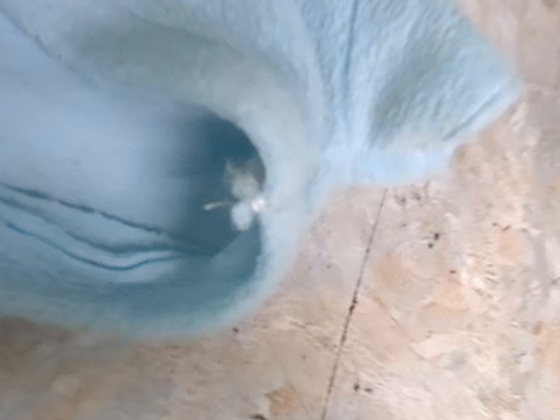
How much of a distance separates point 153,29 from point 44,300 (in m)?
0.053

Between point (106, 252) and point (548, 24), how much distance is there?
163 mm

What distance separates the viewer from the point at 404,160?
0.154 metres

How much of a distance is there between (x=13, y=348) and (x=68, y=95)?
0.148 ft

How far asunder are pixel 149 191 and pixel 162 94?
0.018m

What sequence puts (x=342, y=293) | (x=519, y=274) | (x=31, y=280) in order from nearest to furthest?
(x=31, y=280) → (x=342, y=293) → (x=519, y=274)

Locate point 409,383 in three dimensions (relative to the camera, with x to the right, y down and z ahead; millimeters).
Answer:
(35, 45, 150)

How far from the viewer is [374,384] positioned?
0.479 ft

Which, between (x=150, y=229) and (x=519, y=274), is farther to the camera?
(x=519, y=274)

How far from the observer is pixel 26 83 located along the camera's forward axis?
12.3 centimetres

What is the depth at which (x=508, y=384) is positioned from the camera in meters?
0.164

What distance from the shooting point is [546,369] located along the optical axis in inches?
6.76

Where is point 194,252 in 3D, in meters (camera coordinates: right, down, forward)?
(-0.016, 0.009, 0.127)

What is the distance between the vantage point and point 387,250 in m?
0.155

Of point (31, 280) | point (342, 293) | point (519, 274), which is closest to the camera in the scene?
point (31, 280)

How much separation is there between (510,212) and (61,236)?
0.127m

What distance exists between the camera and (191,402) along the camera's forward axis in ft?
0.422

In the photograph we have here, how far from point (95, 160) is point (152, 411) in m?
0.048

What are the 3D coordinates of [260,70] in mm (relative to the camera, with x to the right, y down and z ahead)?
(-2, -26, 128)

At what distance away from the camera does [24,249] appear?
11.7 cm

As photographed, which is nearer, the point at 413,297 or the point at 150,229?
the point at 150,229

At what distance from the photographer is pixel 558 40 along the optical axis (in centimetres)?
19.9

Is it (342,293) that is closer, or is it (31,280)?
(31,280)
